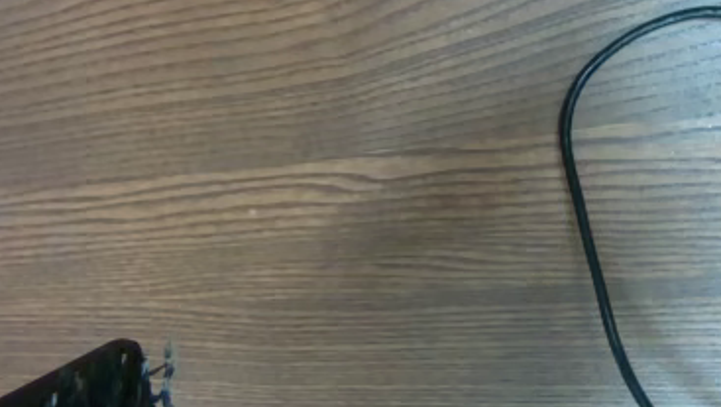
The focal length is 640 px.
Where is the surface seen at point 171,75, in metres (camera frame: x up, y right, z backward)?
(0.070, -0.100, -0.361)

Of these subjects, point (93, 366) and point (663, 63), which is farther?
point (663, 63)

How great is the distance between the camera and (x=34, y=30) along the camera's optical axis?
15.38 inches

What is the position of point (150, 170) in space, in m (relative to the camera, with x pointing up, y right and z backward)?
(0.019, -0.114, -0.375)

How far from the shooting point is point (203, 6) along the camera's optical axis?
1.140 ft

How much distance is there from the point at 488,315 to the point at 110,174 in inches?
8.88

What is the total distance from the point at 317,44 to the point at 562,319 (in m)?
0.183

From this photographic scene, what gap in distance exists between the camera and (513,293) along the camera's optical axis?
309 mm

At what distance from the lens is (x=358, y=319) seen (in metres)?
0.342

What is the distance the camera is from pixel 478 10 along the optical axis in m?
0.293

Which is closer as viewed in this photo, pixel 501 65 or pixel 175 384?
pixel 501 65

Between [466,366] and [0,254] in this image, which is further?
[0,254]

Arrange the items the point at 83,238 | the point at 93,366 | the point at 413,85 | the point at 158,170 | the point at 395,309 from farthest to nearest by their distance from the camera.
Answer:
the point at 83,238
the point at 158,170
the point at 395,309
the point at 413,85
the point at 93,366

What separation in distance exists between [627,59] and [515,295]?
12.4 cm

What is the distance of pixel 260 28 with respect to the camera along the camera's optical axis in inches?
13.26

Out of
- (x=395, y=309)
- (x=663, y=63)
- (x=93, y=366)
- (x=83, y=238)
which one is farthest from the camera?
(x=83, y=238)

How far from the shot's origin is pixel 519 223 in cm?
30.2

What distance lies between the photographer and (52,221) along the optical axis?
407 millimetres

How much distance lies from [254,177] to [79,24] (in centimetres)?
13.5

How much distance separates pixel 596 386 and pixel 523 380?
3.5 cm

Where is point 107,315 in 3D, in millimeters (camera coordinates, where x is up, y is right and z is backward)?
(-63, -143, -403)

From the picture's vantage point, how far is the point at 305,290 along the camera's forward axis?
1.152 ft

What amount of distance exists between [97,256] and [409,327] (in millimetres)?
190
